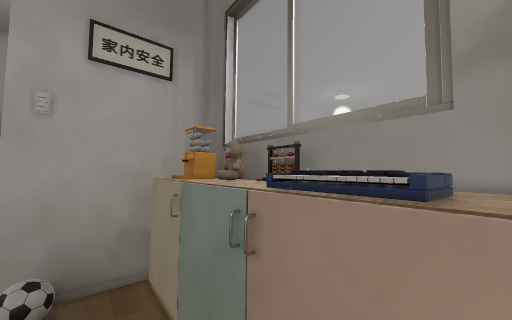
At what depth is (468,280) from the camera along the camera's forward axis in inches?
10.50

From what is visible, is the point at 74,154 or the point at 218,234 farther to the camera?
the point at 74,154

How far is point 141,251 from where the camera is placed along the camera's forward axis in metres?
1.534

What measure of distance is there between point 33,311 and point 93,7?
68.53 inches

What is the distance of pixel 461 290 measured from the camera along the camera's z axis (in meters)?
0.271

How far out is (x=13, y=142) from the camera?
1170 millimetres

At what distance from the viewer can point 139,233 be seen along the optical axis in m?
1.531

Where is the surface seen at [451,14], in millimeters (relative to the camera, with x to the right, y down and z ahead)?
(564, -420, 629)

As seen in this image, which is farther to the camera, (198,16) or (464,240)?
(198,16)

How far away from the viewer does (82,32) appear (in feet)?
4.504

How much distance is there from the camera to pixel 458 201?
1.232ft

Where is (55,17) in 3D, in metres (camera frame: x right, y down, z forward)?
(-1.192, -0.847, 1.295)

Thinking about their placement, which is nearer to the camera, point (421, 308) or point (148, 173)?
point (421, 308)

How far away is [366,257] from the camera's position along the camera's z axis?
0.361 meters

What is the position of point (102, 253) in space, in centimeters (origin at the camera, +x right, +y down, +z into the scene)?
(-98.3, 59.9, 139.5)

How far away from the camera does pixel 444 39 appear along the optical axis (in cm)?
64.6

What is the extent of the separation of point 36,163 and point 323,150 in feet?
5.086

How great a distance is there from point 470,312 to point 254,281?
438 millimetres

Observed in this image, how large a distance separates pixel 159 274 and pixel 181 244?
1.356 feet

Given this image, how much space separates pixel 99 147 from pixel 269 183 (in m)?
1.300

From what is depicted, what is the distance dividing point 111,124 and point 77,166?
0.327 meters

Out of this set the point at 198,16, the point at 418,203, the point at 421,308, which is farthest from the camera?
the point at 198,16

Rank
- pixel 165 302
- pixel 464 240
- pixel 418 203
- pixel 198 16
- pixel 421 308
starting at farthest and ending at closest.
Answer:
pixel 198 16, pixel 165 302, pixel 418 203, pixel 421 308, pixel 464 240
